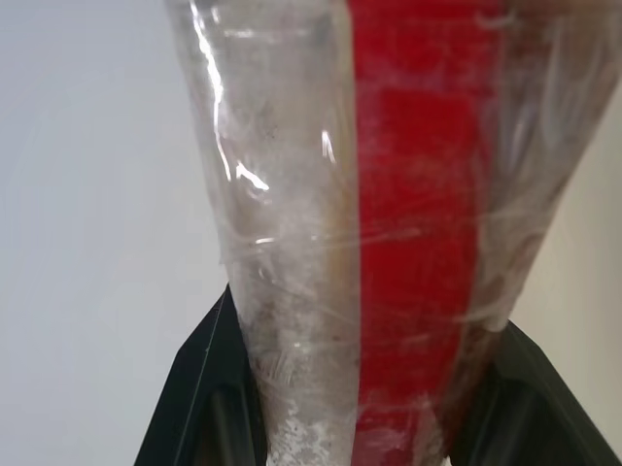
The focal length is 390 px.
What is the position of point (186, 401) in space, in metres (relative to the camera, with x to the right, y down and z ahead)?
(-0.020, 0.026, 0.060)

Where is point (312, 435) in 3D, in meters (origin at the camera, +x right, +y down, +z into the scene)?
(0.000, 0.035, 0.067)

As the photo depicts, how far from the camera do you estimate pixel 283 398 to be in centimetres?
6.5

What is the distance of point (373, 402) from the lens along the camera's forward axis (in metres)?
0.062

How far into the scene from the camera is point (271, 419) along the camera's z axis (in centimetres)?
6.7

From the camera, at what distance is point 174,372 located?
6.4 cm

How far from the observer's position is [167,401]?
62 mm

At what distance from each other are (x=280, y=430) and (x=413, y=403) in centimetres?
2.4

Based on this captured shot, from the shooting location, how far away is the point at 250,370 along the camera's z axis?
0.207 feet

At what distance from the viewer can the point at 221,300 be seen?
0.069m

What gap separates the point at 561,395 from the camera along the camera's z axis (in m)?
0.065

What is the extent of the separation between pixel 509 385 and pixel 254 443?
0.142 ft

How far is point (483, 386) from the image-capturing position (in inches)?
2.48

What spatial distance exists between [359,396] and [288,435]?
0.016 metres

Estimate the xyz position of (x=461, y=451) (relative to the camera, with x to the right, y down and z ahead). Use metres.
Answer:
(0.026, 0.038, 0.067)
